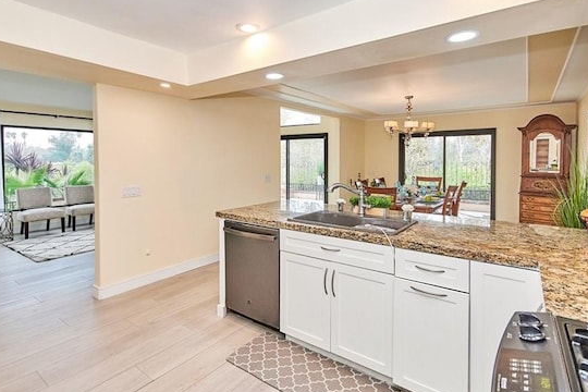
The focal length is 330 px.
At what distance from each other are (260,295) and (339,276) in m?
0.79

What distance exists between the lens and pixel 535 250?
170 cm

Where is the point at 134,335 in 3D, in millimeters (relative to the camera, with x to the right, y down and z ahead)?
(-1302, 1136, 2723)

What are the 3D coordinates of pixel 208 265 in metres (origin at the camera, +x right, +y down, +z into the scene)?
(-1.17, 0.93, 4.54)

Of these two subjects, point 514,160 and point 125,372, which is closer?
point 125,372

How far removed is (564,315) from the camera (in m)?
1.05

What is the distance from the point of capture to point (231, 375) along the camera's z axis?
7.39 ft

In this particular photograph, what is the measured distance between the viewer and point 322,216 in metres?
2.87

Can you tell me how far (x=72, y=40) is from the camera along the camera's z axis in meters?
2.45

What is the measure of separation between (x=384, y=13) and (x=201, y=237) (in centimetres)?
347

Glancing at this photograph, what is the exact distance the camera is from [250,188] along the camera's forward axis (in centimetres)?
510

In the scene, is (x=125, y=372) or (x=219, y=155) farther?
(x=219, y=155)

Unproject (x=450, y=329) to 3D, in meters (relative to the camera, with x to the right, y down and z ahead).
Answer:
(0.84, 0.71, 1.83)

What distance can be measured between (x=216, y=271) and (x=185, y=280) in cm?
42

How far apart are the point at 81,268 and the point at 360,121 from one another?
6.22 m

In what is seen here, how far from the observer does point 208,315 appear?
3072 mm

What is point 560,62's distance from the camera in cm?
341

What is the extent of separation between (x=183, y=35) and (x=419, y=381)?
304 centimetres

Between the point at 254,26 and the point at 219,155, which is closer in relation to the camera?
the point at 254,26

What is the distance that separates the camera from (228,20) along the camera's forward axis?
245 cm

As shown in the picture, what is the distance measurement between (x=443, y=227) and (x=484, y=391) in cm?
95

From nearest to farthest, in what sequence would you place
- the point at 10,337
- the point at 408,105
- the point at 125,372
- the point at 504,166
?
the point at 125,372 → the point at 10,337 → the point at 408,105 → the point at 504,166

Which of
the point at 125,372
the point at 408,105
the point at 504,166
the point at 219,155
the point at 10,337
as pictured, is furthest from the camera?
the point at 504,166
